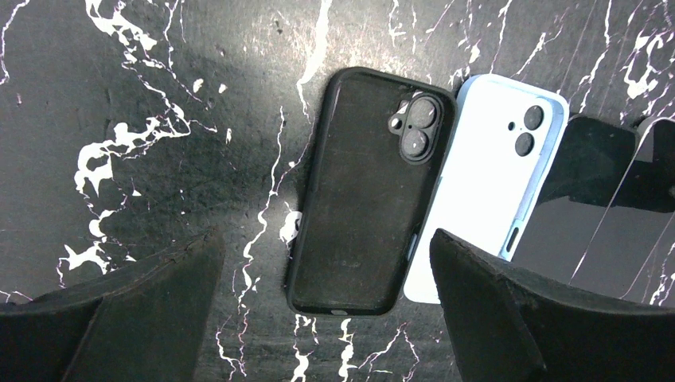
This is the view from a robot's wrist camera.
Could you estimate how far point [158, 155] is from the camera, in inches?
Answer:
6.9
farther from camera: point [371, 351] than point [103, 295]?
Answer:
Yes.
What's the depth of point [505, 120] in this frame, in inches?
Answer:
8.4
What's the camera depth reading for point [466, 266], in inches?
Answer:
4.3
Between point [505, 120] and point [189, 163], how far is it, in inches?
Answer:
7.4
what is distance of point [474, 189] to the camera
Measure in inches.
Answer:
8.8
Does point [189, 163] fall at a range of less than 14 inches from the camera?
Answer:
Yes.
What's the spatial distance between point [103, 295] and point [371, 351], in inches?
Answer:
8.5
